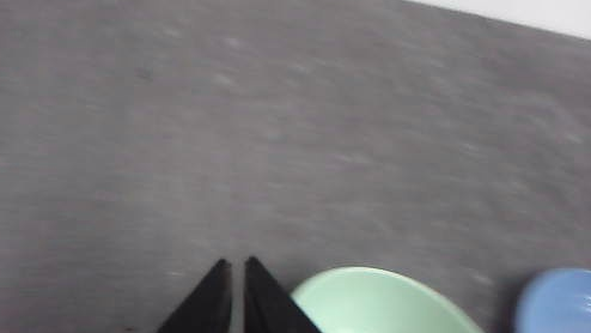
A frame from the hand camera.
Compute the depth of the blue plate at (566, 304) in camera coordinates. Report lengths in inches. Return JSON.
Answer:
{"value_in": 16.4}
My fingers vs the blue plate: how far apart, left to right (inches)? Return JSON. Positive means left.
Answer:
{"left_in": -9.8}
